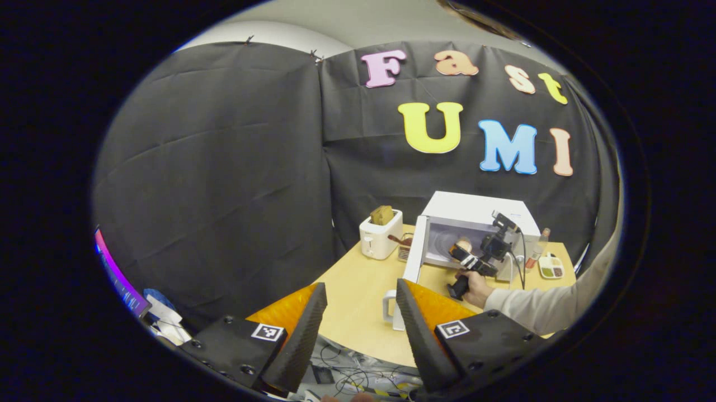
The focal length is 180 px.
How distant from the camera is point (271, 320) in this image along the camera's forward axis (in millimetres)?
77

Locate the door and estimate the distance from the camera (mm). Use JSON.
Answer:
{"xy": [415, 257], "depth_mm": 413}

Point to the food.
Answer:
(463, 243)

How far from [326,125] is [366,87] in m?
0.385

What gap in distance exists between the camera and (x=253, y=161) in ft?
2.430

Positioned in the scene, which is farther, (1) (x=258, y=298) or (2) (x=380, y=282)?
(1) (x=258, y=298)

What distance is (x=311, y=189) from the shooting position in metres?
1.045

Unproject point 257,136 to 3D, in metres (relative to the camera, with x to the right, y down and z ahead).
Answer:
(-0.507, -0.390, 0.732)

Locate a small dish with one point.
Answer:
(551, 268)

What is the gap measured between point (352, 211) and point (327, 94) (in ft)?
3.073

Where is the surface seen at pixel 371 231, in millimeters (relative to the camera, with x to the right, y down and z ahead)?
(51, 126, 722)

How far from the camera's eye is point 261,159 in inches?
30.47

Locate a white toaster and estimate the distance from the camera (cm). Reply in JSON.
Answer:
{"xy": [380, 239], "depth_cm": 71.4}

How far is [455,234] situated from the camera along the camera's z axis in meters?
0.597

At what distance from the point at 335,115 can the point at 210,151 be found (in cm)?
77.9

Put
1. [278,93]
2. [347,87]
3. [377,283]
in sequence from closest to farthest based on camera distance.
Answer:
[377,283], [278,93], [347,87]

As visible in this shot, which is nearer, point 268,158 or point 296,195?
point 268,158

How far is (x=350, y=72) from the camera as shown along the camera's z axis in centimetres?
87.5

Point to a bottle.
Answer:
[538, 245]

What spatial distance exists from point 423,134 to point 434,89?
1.105ft

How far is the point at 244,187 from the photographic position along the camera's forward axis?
2.360ft

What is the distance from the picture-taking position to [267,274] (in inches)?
32.70
